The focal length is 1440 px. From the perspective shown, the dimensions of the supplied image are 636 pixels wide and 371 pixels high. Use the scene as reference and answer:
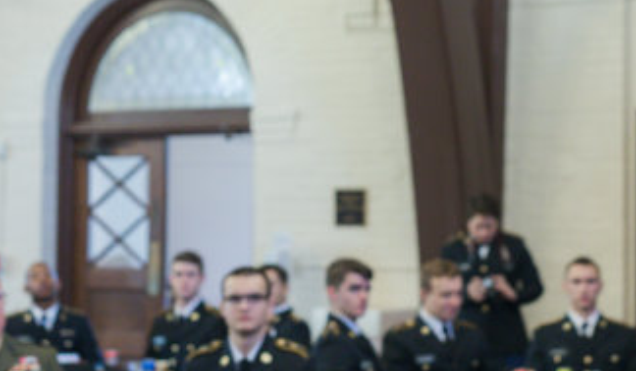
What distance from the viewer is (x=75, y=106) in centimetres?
1104

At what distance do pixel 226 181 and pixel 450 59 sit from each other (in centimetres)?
397

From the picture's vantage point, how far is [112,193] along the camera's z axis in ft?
36.5

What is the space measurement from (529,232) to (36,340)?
10.1ft

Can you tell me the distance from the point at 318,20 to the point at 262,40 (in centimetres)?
45

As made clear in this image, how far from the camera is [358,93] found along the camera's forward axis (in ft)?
31.6

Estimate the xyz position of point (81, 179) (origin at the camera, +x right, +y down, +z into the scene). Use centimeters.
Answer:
(-177, -4, 1113)

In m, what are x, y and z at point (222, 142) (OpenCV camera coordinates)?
(-0.80, -0.36, 12.43)

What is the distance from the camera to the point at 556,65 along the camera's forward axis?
9037 millimetres

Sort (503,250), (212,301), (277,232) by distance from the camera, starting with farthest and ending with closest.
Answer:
1. (212,301)
2. (277,232)
3. (503,250)

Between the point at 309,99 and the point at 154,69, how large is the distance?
1.64m

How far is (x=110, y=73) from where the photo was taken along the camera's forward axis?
11032mm

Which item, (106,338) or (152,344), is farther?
(106,338)

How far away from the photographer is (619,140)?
884cm

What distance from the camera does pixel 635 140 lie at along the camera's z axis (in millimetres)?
8833

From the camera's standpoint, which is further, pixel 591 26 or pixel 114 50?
pixel 114 50

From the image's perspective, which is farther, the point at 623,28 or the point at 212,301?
the point at 212,301

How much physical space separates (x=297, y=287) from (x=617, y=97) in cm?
253

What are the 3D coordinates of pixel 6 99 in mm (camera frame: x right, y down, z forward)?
(-2277, -632, 10970)

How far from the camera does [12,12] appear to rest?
10961mm

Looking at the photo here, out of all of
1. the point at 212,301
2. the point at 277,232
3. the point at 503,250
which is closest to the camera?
the point at 503,250

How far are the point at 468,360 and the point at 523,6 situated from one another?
10.2 ft

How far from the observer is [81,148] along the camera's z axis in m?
11.1
